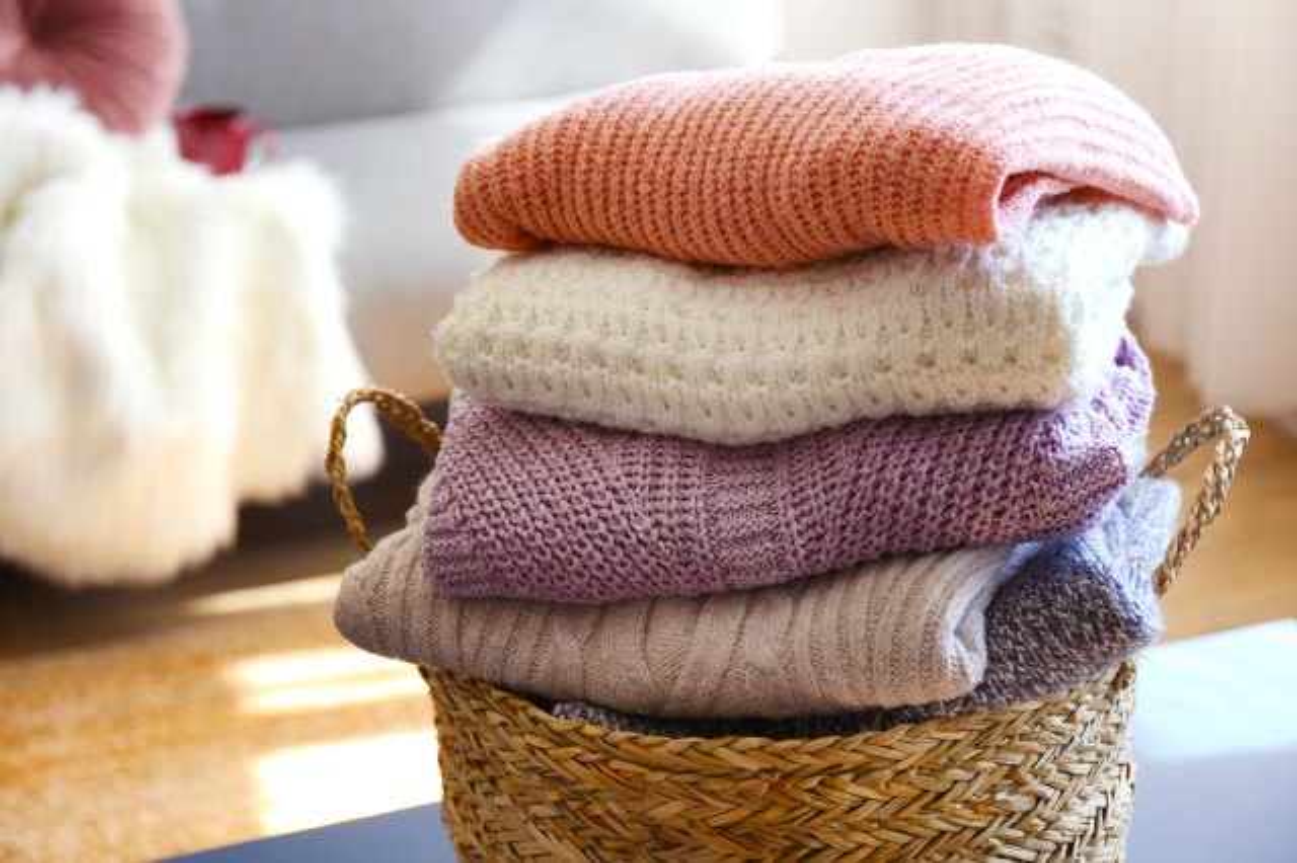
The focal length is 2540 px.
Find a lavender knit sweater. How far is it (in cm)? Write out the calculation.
Pixel: (765, 493)
Edges: (424, 535), (1135, 456)
Apparent span = √((1135 - 424)² + (535 - 456)²) = 715 px
True span ≈ 31.8 cm
Depth = focal length × true span / apparent span = 2540 × 31.8 / 715 = 113.0 cm
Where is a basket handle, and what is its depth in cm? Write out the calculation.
Pixel: (1210, 481)
Edges: (1162, 594), (1225, 408)
Apparent span = √((1225 - 1162)² + (594 - 408)²) = 196 px
True span ≈ 8.9 cm
Depth = focal length × true span / apparent span = 2540 × 8.9 / 196 = 115.3 cm
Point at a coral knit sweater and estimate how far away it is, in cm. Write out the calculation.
Pixel: (819, 161)
Edges: (461, 185), (1160, 130)
Apparent span = √((1160 - 461)² + (185 - 130)²) = 701 px
True span ≈ 31.3 cm
Depth = focal length × true span / apparent span = 2540 × 31.3 / 701 = 113.4 cm
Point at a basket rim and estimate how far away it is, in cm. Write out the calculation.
Pixel: (801, 742)
Edges: (430, 687), (1129, 681)
Apparent span = √((1129 - 430)² + (687 - 681)²) = 699 px
True span ≈ 30.2 cm
Depth = focal length × true span / apparent span = 2540 × 30.2 / 699 = 109.7 cm
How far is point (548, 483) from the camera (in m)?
1.156
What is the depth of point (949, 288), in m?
1.093
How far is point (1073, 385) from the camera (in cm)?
107.4
